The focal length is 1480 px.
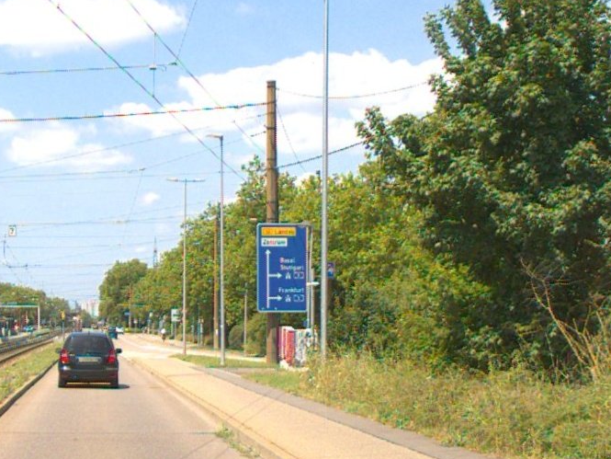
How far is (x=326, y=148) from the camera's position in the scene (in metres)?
32.4

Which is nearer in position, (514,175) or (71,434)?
(514,175)

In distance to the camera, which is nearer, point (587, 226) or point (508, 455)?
point (508, 455)

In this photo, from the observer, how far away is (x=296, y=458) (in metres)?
17.1

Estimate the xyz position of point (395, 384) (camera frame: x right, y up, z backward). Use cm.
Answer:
(145, -239, -2429)

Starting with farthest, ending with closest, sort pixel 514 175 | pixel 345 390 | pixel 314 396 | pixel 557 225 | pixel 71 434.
pixel 314 396, pixel 345 390, pixel 71 434, pixel 514 175, pixel 557 225

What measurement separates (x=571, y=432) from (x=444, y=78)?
7.79m

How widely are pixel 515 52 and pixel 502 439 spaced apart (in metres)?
5.22

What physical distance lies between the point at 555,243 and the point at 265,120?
4256 centimetres

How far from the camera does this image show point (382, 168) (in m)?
21.5

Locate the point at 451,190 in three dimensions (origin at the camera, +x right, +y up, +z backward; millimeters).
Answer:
(1854, 460, -19509)

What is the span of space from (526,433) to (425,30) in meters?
6.29

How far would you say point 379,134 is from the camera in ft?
65.5

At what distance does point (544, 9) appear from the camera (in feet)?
64.4

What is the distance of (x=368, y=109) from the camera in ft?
65.2

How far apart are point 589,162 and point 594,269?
1.62m

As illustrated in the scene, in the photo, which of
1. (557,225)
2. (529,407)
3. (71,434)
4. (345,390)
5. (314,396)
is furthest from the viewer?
(314,396)

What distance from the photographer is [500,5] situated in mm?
19899

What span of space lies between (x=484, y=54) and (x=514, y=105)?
0.82 meters

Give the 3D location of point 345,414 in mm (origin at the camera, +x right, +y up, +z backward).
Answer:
(644, -2889, -24444)

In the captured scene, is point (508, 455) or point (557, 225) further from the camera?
point (557, 225)

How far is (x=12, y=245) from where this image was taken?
59970 mm

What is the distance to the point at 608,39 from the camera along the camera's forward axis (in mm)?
19651
